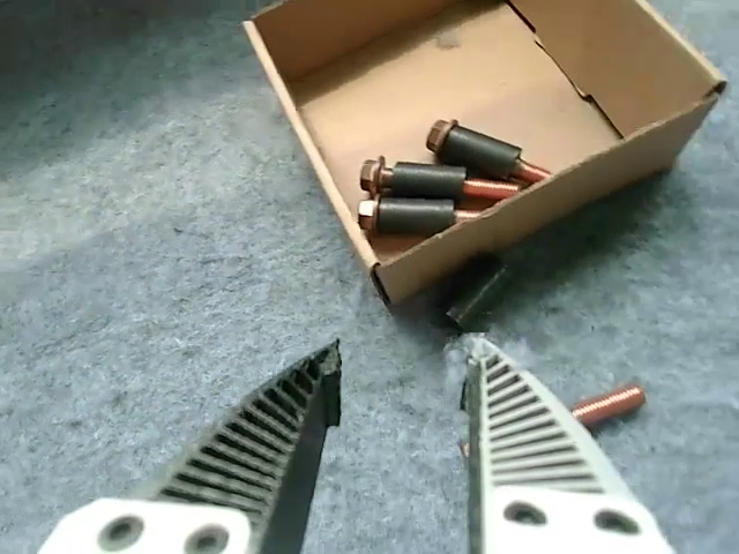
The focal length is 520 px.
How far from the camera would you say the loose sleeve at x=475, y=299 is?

22.0 centimeters

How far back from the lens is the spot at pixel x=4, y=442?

25.4 centimeters

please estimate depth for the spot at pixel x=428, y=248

20.1 centimeters

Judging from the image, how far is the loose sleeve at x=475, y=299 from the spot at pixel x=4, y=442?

23.7 centimeters

